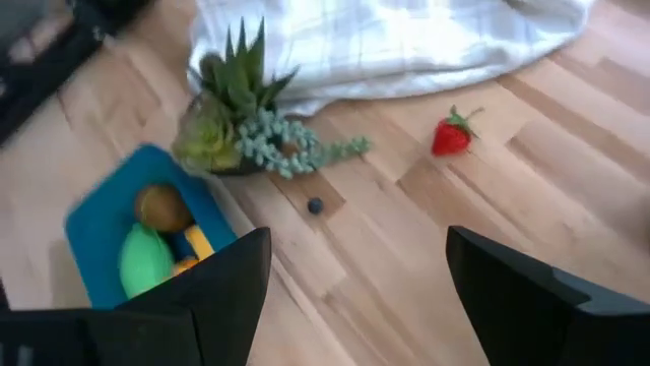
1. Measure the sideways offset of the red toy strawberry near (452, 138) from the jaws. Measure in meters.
Right by 0.092 meters.
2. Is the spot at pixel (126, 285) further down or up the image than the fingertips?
Down.
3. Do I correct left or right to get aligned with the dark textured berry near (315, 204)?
Left.
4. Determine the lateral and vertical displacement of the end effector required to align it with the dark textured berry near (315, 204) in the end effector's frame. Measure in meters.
Left by 0.027 meters, down by 0.074 meters.
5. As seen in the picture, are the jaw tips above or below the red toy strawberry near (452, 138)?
Below.
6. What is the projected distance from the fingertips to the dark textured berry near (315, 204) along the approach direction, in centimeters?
About 19.5 centimeters.
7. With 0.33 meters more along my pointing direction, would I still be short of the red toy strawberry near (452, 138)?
No.
